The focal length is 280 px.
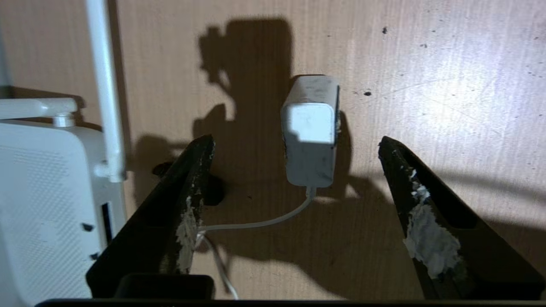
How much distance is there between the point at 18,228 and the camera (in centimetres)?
28.1

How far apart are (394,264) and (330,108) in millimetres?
145

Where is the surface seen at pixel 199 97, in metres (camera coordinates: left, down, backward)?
(0.057, -0.048, -0.228)

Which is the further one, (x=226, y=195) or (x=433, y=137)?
(x=226, y=195)

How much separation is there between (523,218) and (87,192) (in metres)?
0.331

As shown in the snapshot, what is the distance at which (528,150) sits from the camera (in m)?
0.175

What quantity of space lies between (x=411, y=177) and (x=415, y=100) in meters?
0.092

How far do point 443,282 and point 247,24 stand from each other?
19.0cm

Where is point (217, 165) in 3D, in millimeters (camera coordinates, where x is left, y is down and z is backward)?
(46, 7, -242)

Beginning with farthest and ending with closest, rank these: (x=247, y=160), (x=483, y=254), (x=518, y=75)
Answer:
(x=247, y=160), (x=518, y=75), (x=483, y=254)

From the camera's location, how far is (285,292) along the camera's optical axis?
0.257m

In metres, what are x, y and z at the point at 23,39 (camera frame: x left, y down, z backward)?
(0.227, -0.108, -0.262)

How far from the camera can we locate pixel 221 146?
23.5 centimetres

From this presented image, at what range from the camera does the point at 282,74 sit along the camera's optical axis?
20.5 cm

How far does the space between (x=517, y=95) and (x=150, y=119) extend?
266 mm

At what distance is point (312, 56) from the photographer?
19.5cm

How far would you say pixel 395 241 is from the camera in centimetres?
21.5

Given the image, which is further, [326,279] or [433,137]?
[326,279]

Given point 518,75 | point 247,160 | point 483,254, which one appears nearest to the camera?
point 483,254

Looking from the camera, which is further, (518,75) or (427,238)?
(518,75)

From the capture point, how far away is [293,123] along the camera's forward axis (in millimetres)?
159

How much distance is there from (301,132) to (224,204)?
0.120 m

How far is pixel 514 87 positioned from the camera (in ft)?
0.553
